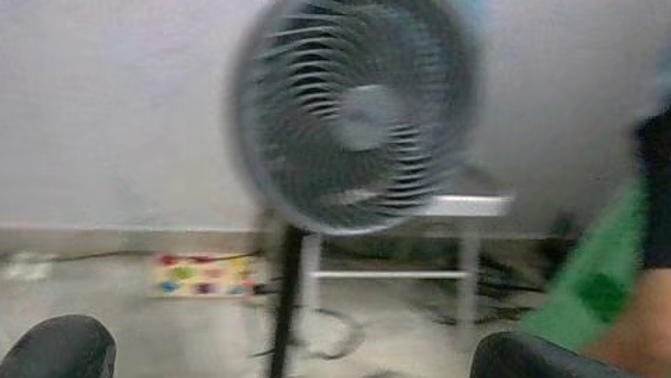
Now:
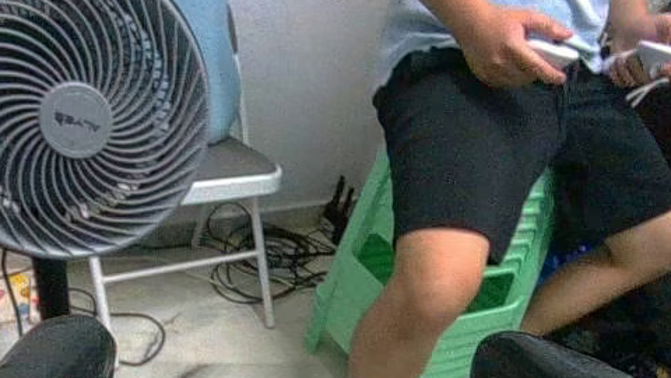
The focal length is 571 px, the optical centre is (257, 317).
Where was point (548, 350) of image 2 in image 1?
on the gripper
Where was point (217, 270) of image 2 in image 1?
[421, 286]
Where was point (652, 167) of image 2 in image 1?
out of view
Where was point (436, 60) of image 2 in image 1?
out of view
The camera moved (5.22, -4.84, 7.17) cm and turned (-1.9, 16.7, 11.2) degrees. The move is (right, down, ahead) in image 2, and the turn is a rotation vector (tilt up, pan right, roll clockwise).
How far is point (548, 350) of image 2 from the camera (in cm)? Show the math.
In image 1: it moves with the camera, so can't triangulate
Depth by eye ~ 8.8 cm
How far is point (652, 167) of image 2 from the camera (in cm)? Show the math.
In image 1: out of view, so can't triangulate
Depth by eye ~ 95.3 cm
